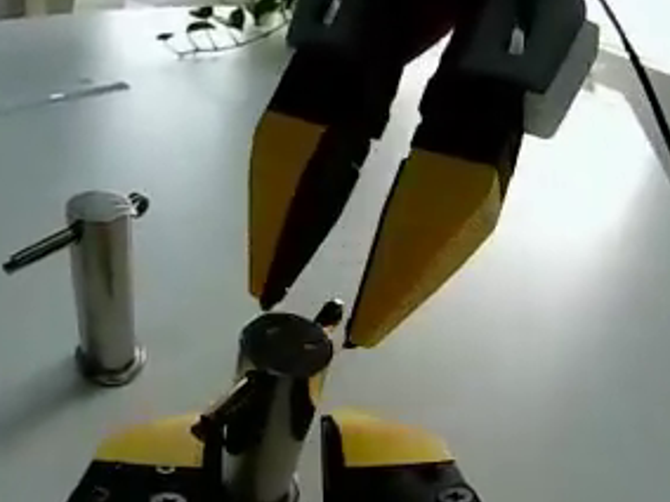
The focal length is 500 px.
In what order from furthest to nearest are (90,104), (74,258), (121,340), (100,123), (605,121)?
(605,121) → (90,104) → (100,123) → (121,340) → (74,258)

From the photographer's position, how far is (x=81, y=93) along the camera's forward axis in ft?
1.370

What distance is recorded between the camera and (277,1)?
663 millimetres

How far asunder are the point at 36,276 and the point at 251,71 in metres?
0.473

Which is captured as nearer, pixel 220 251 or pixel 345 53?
pixel 345 53

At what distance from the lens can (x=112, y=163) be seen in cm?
30.0

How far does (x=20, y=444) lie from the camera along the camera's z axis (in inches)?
4.87

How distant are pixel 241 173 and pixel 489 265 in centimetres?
16.9

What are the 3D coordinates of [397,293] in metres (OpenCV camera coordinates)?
(0.014, 0.009, 0.108)

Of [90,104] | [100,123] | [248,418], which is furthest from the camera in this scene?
[90,104]

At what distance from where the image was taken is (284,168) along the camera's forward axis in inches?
4.76

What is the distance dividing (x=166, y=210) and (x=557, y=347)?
0.719 feet

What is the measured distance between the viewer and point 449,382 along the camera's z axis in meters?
0.194

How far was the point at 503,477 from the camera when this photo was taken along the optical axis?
0.156 metres

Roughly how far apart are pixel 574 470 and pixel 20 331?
0.217m

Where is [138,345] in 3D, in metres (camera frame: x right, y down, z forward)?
(-0.073, 0.037, 0.175)

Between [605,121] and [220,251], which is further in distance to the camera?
[605,121]

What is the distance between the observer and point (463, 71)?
112 mm

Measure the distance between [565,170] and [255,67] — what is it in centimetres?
41.6

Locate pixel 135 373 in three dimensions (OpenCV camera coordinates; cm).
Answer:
(-6.8, 4.5, 16.2)

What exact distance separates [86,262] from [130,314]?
2.7 cm

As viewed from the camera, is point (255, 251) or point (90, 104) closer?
point (255, 251)

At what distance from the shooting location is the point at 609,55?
195.6 cm
